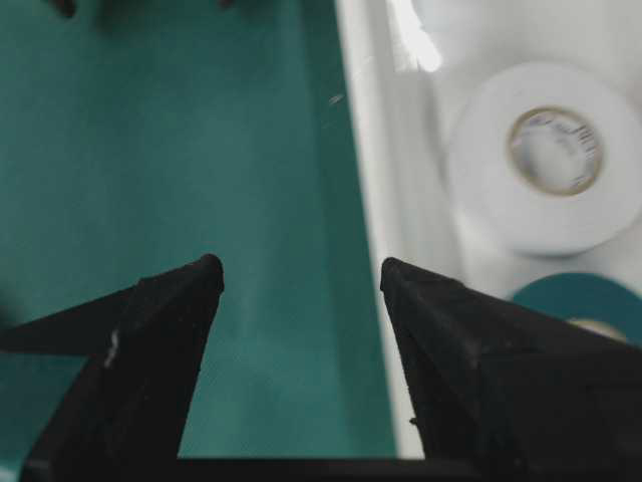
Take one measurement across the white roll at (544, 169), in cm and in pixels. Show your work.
Actual size ~ 7.7 cm
Endpoints: (544, 62), (544, 254)
Size in pixels = 254 - 62 = 192 px
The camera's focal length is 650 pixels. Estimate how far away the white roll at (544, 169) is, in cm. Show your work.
Depth = focal length * actual size / size in pixels = 650 * 7.7 / 192 = 26.1 cm
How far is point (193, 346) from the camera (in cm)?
13.2
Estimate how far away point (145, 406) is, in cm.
12.1
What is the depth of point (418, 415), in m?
0.129
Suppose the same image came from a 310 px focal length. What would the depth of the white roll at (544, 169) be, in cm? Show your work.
Depth = focal length * actual size / size in pixels = 310 * 7.7 / 192 = 12.4 cm
